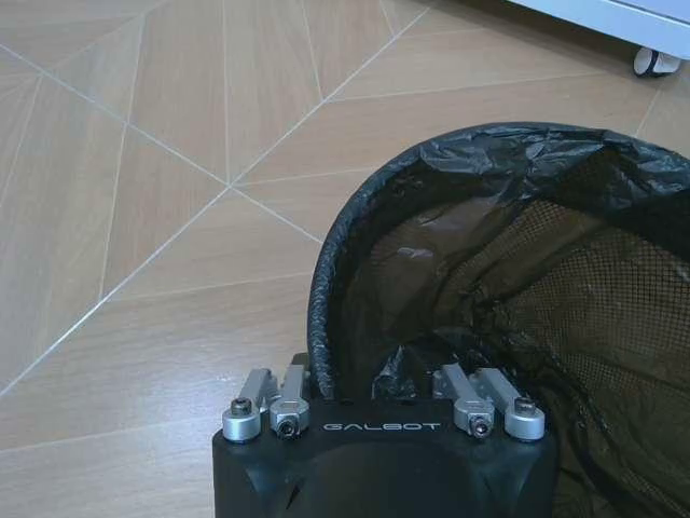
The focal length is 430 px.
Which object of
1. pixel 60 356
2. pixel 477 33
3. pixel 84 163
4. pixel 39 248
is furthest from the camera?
pixel 477 33

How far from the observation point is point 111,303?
461 mm

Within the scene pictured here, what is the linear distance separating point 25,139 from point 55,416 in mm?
400

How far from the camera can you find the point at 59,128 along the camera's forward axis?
0.593 metres

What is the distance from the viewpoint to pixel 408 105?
61.9cm

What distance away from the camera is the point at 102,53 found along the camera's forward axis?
677mm

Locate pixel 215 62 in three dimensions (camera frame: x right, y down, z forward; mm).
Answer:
(-206, -322, 665)

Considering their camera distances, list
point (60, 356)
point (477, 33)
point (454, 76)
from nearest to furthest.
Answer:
1. point (60, 356)
2. point (454, 76)
3. point (477, 33)

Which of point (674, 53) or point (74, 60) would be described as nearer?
point (674, 53)

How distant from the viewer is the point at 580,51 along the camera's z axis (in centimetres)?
68.5

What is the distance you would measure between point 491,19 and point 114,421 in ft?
2.652

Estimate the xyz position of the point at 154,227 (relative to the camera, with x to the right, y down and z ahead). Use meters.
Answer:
(-0.230, -0.048, 0.510)

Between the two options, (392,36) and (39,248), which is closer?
(39,248)

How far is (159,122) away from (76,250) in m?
0.219

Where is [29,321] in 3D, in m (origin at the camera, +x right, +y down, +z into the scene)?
(-0.337, 0.058, 0.451)

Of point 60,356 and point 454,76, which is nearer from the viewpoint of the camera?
point 60,356

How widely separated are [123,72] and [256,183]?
1.047ft

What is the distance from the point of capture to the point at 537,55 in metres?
0.680

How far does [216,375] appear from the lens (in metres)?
0.423

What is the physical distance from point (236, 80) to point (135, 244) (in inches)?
12.04

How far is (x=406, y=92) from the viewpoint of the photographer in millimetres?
633

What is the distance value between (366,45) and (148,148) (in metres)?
0.377

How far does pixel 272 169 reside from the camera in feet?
1.822
